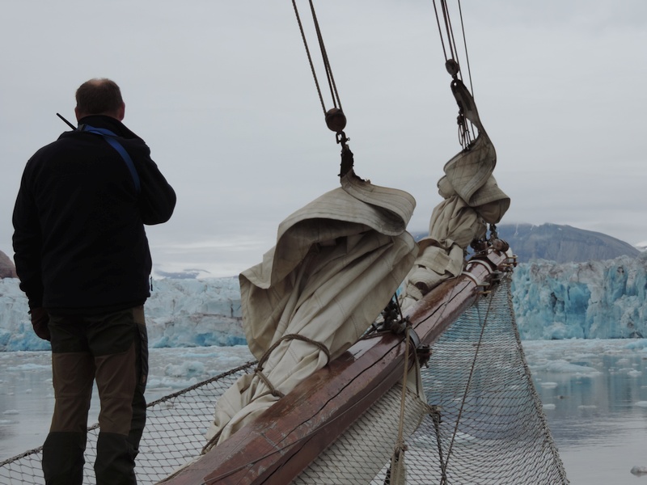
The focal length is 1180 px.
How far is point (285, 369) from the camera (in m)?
5.011
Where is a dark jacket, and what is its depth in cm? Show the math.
Location: (87, 221)
Edges: (68, 312), (110, 118)
Apparent size = √((110 - 68)² + (312 - 118)²) = 198 px
Real size ≈ 72.0 cm
Depth = focal length × real size / apparent size = 1180 × 72.0 / 198 = 429.1 cm
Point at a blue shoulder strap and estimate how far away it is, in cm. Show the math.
Location: (117, 148)
Edges: (88, 124), (141, 191)
Apparent size = √((141 - 88)² + (191 - 124)²) = 85 px
Real size ≈ 31.0 cm
Depth = focal length × real size / apparent size = 1180 × 31.0 / 85 = 430.4 cm
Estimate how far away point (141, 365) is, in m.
4.386
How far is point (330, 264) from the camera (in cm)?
535.6
